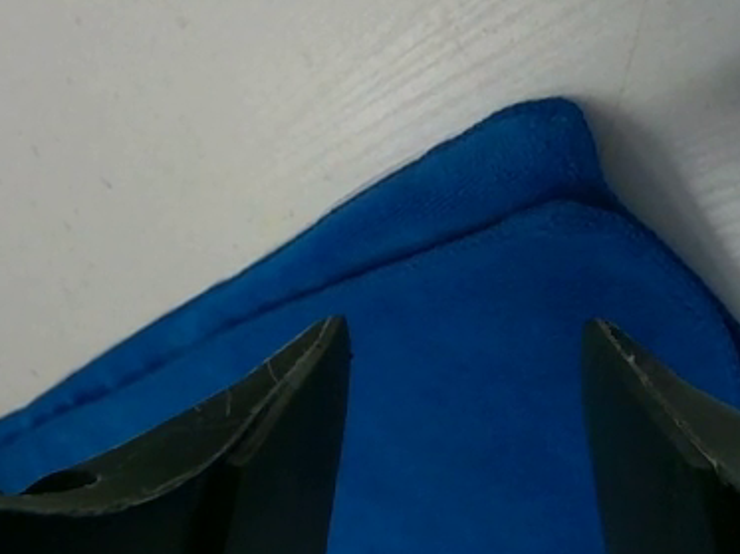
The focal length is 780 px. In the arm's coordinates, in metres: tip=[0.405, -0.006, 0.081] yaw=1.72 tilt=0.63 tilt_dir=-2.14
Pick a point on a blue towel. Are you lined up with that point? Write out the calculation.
Blue towel: pixel (469, 269)
Where the gripper would land if it went straight down: (572, 225)
Error right in the picture ≈ -0.034 m
Error up in the picture ≈ -0.026 m
Picture right, in the arm's axes = (cos(yaw), sin(yaw)) = (cos(1.72), sin(1.72)) = (-0.149, 0.989)
Picture up, in the arm's axes = (-sin(yaw), cos(yaw)) = (-0.989, -0.149)
Move = error right × picture right + error up × picture up = -0.034 × (-0.149, 0.989) + (-0.026) × (-0.989, -0.149) = (0.031, -0.030) m
Target = tip + move = (0.405, -0.006) + (0.031, -0.030) = (0.436, -0.036) m
Length of the move = √(0.031² + (-0.030)²) = 0.043 m
Lined up (within 0.02 m)? 0.043 ≥ 0.02, so no
